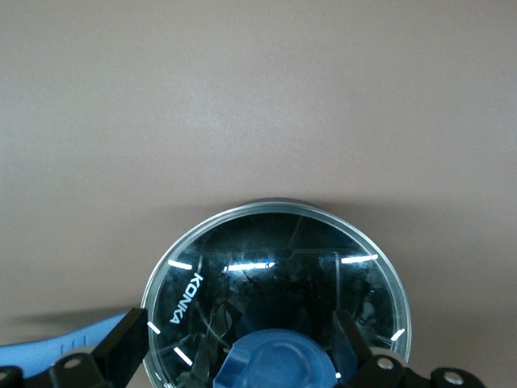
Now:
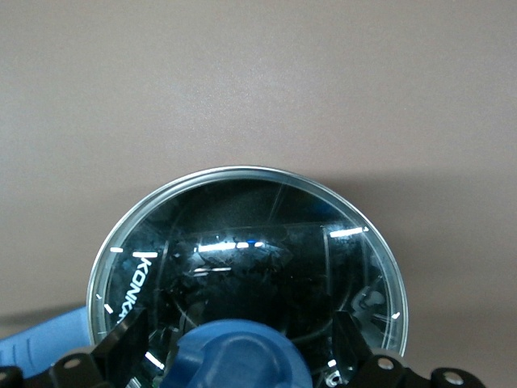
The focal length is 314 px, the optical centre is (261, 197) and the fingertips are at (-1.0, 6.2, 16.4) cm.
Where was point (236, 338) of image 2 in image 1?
[276, 344]
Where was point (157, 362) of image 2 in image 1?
[188, 360]
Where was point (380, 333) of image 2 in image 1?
[388, 343]
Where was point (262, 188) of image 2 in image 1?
[286, 217]
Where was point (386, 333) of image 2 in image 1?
[393, 341]
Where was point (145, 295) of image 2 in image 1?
[195, 305]
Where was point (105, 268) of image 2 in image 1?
[158, 280]
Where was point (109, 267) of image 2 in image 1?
[161, 279]
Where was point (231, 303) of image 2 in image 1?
[265, 314]
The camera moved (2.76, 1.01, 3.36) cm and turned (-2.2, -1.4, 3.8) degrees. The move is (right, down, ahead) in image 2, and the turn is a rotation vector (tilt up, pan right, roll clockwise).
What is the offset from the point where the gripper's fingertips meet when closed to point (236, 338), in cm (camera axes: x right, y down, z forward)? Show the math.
Match in image 1: (276, 344)
Lens distortion: small
Without the rotation = (276, 344) rotated by (2.2, 1.4, -3.8) degrees = (293, 328)
Shift in x = 293 - 236 = 57 px
Pixels from centre = 293 - 261 = 32 px
Depth = (focal length * move right - pixels from centre * move ahead) / shift = (314 * 2.76 - 32 * 3.36) / 57 = (866.64 - 107.52) / 57 = 759.12 / 57 = 13.3 cm
Right of the camera = (x - centre x) * depth / focal length = (236 - 261) * 13.3 / 314 = -1.1 cm
Down from the camera = (y - centre y) * depth / focal length = (338 - 197) * 13.3 / 314 = 6.0 cm
From the fingertips = (right, down, depth) - fingertips = (-1.1, 6.0, 13.3) - (-1.0, 6.2, 16.4) = (-0.1, -0.2, -3.1) cm
If I closed now, would that point be between the fingertips? maybe
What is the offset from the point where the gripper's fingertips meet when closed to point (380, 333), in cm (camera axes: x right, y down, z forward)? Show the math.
Match in image 1: (388, 343)
Lens distortion: small
Without the rotation = (388, 343) rotated by (2.2, 1.4, -3.8) degrees = (404, 321)
Shift in x = 404 - 380 = 24 px
Pixels from centre = 404 - 261 = 143 px
Depth = (focal length * move right - pixels from centre * move ahead) / shift = (314 * 2.76 - 143 * 3.36) / 24 = (866.64 - 480.48) / 24 = 386.16 / 24 = 16.1 cm
Right of the camera = (x - centre x) * depth / focal length = (380 - 261) * 16.1 / 314 = 6.1 cm
Down from the camera = (y - centre y) * depth / focal length = (333 - 197) * 16.1 / 314 = 7.0 cm
From the fingertips = (right, down, depth) - fingertips = (6.1, 7.0, 16.1) - (-1.0, 6.2, 16.4) = (7.1, 0.8, -0.3) cm
If I closed now, would that point be between the fingertips? no
